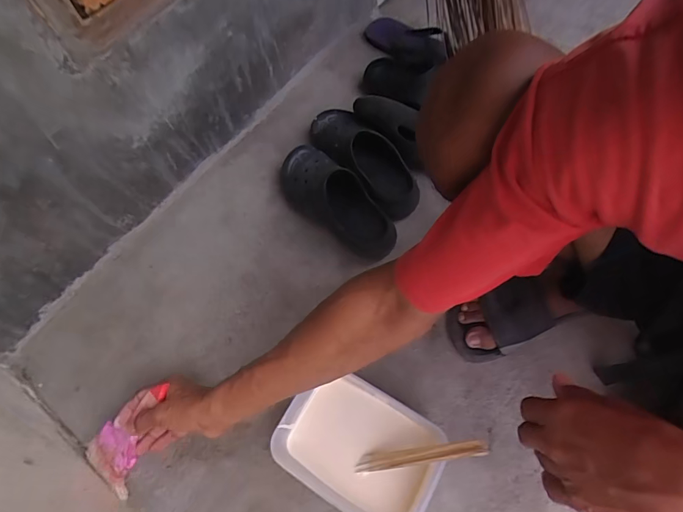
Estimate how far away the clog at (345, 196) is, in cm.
67.9
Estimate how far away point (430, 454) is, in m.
0.48
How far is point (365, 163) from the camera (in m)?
0.67
